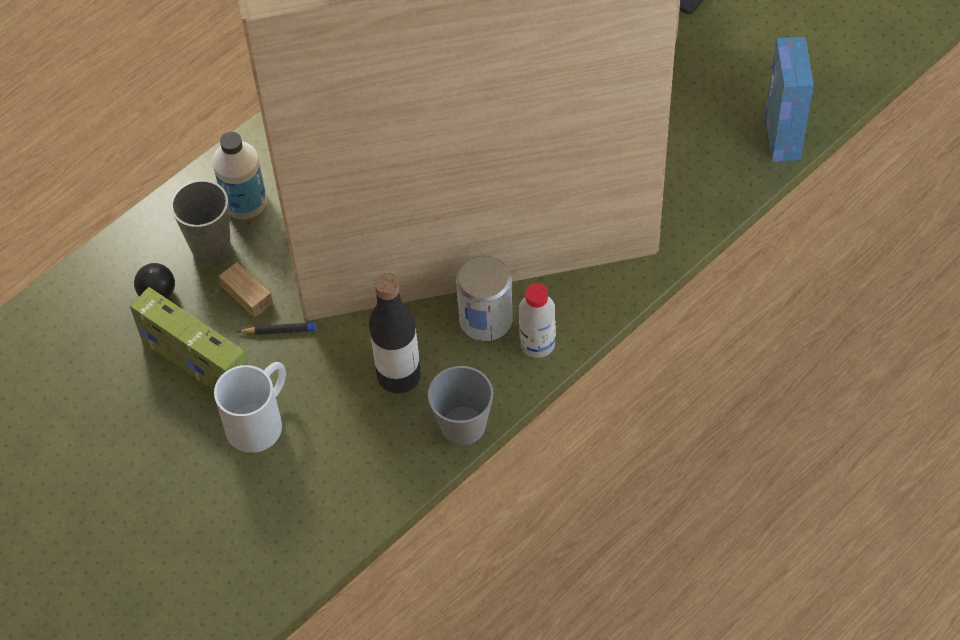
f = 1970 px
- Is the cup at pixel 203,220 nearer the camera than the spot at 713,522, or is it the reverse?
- the cup at pixel 203,220
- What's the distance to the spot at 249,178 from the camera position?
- ~276cm
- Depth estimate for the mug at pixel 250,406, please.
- ~267cm
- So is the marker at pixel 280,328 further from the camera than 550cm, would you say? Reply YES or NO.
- NO
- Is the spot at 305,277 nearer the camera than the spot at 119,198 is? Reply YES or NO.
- YES
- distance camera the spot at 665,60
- ~242cm
